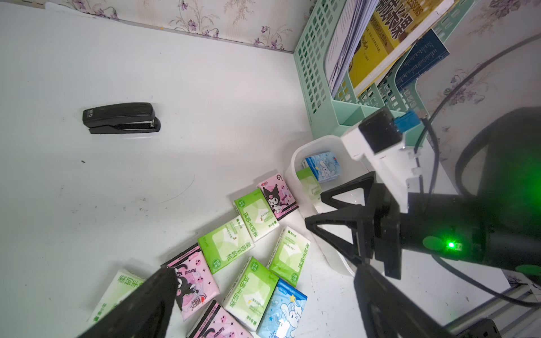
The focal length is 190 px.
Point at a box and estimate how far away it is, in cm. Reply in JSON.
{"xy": [252, 207], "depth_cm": 32.6}
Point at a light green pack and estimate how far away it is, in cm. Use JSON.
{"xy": [248, 295], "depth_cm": 27.1}
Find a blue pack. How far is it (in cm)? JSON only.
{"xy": [280, 319], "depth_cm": 27.1}
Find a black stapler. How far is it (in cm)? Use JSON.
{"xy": [122, 117], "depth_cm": 31.2}
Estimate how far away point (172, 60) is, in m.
0.438
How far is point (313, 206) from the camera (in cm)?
32.4
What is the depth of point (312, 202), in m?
0.324
